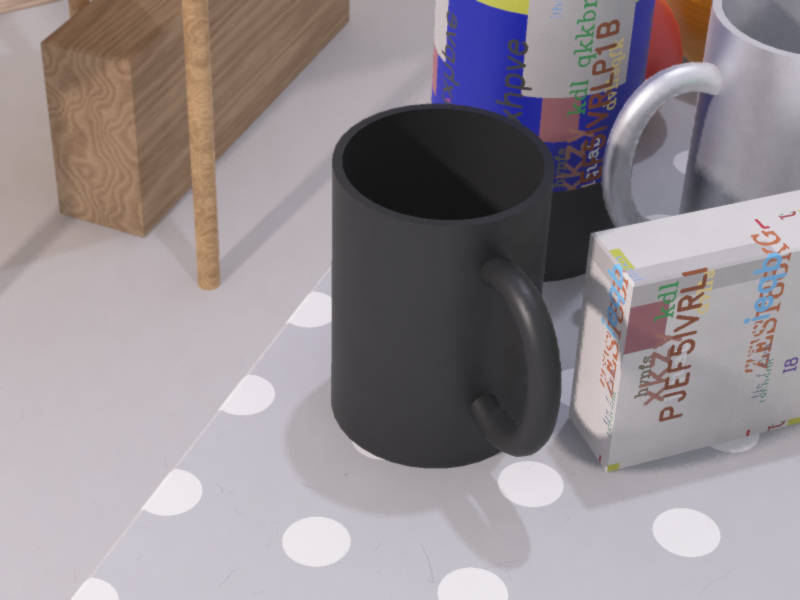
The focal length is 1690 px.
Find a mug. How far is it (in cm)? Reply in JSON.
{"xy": [442, 287], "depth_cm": 49.6}
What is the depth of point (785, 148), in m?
0.558
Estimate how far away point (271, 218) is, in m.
2.188
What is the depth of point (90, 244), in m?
2.132
